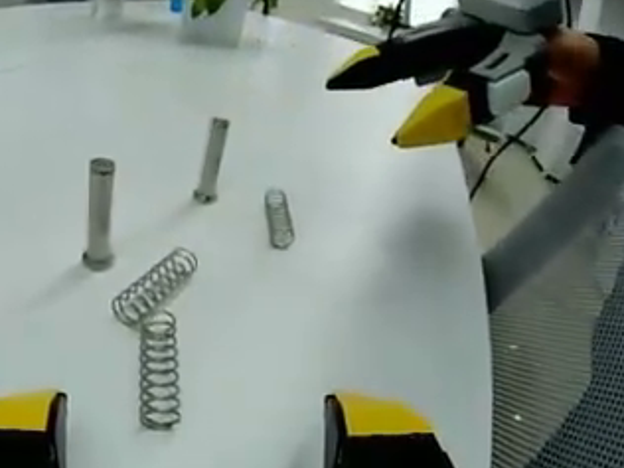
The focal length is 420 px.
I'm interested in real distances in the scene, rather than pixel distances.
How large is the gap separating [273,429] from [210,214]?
6.04 inches

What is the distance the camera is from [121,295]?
183 mm

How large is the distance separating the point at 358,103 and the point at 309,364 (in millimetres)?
557

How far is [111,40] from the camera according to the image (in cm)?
63.9

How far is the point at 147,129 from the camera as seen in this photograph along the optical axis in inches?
13.73

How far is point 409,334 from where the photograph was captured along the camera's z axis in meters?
0.23

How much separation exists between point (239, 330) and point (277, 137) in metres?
0.27

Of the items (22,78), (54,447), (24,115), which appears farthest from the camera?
(22,78)

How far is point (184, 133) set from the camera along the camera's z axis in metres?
0.36

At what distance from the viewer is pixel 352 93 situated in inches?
28.51

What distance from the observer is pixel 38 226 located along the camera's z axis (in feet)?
0.66

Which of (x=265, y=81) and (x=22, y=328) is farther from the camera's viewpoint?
(x=265, y=81)

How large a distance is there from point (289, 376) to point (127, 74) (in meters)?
0.47

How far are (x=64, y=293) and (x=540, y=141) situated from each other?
5497mm

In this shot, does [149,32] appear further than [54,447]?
Yes

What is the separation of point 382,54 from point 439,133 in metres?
0.10

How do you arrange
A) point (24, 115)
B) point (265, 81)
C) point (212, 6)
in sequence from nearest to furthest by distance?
point (24, 115) → point (265, 81) → point (212, 6)

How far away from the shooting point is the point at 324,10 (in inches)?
188.33

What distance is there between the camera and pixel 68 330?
156 mm

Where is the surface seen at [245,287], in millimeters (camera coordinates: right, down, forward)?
(-35, 29, 222)

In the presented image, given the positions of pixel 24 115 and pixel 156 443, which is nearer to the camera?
pixel 156 443

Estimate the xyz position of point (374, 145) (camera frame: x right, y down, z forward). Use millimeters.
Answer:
(78, -106, 500)

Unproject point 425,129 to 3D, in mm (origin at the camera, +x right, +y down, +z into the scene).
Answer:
(64, -55, 219)
